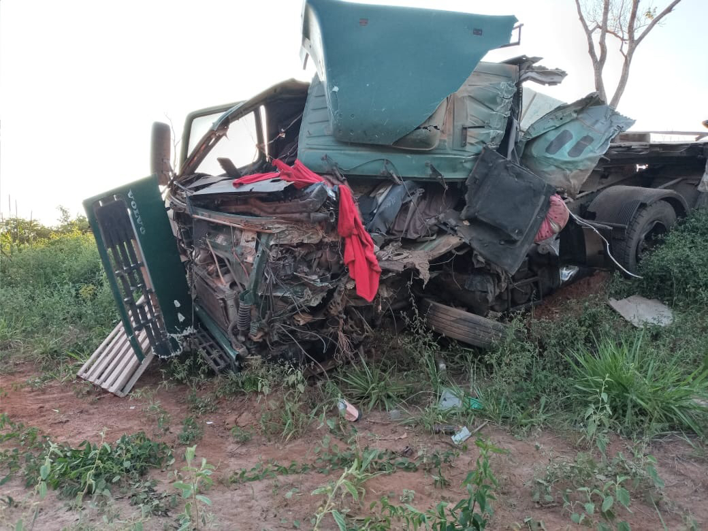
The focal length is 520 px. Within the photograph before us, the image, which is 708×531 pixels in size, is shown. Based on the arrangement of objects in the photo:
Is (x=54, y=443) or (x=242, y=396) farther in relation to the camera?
(x=242, y=396)

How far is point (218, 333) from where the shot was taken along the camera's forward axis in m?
4.55

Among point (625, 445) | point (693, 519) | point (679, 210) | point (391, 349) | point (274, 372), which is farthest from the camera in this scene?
point (679, 210)

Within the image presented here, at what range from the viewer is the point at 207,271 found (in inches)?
179

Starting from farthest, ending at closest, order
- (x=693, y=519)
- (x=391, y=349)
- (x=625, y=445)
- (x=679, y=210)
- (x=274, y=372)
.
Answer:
(x=679, y=210), (x=391, y=349), (x=274, y=372), (x=625, y=445), (x=693, y=519)

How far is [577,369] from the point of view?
379 cm

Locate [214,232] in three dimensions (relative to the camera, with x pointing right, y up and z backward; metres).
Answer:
(-1.23, 0.29, -4.53)

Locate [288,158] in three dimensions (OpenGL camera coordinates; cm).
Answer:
(-70, 113, -548)

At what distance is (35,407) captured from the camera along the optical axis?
4.38m

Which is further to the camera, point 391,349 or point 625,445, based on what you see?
point 391,349

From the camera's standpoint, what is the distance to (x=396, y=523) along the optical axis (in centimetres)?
252

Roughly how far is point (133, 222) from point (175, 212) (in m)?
0.61

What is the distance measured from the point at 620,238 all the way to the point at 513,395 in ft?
8.56

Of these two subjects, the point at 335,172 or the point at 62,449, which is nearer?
the point at 62,449

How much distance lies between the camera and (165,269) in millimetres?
4770

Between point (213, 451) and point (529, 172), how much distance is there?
11.2ft

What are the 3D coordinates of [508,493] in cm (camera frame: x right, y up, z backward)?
(83, -123, -278)

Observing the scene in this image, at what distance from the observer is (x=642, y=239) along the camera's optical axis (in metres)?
5.49

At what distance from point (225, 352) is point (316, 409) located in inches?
41.4

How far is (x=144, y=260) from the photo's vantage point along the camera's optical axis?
4.65 m

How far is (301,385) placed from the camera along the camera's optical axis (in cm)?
381

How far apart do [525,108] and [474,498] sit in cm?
515

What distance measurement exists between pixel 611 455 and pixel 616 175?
4.46 meters
